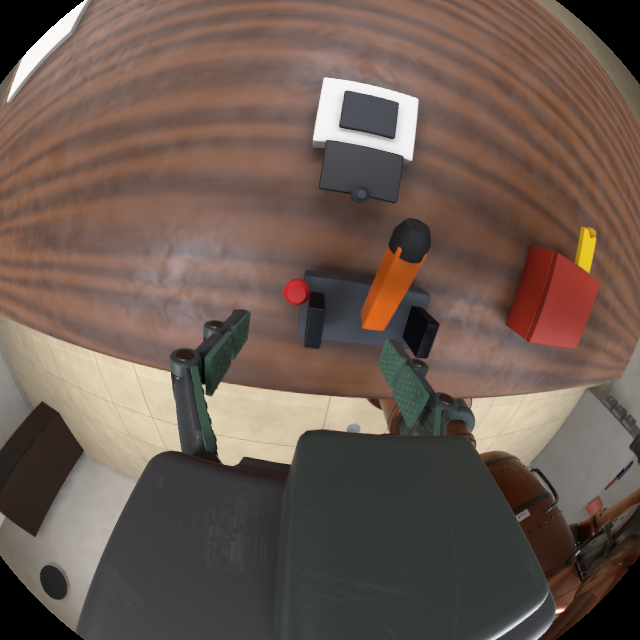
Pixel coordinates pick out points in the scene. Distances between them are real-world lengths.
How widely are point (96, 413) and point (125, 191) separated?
2.659 meters

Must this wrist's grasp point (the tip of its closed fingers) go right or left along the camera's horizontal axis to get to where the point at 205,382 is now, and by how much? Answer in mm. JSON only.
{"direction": "left", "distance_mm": 56}

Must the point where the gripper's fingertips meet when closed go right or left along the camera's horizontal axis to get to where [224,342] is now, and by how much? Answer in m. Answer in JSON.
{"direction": "left", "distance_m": 0.050}

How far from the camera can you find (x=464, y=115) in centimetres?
17.7

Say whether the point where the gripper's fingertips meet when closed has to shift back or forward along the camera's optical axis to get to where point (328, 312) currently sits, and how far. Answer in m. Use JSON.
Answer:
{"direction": "forward", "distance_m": 0.078}

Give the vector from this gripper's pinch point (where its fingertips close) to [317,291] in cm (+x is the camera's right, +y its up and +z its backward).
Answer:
(-0.1, 4.8, -6.8)

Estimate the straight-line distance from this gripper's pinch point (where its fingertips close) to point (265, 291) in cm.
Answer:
12.6

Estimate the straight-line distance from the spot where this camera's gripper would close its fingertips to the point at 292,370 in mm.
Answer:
155

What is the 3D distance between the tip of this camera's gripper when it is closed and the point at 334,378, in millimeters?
163

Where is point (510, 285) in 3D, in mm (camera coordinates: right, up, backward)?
(277, 50, -268)

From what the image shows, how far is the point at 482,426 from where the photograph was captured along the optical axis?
1608 mm

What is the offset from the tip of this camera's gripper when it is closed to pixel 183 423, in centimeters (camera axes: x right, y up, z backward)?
(-4.8, -1.9, 9.9)

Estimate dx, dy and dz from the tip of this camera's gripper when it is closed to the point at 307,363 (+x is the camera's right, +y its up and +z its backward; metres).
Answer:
(-0.015, -0.038, -0.139)

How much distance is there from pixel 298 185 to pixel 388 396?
30.8 centimetres

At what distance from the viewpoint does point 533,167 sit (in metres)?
0.194

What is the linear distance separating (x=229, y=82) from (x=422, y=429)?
1.204 ft

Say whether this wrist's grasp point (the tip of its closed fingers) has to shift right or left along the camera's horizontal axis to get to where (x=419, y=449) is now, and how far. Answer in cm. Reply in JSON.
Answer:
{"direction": "right", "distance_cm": 1.7}

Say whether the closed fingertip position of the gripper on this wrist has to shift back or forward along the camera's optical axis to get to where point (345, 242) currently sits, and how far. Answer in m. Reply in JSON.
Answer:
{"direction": "forward", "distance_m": 0.077}

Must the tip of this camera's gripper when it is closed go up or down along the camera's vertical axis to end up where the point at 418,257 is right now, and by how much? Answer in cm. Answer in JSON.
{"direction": "up", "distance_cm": 6.1}

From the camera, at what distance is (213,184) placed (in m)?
0.216
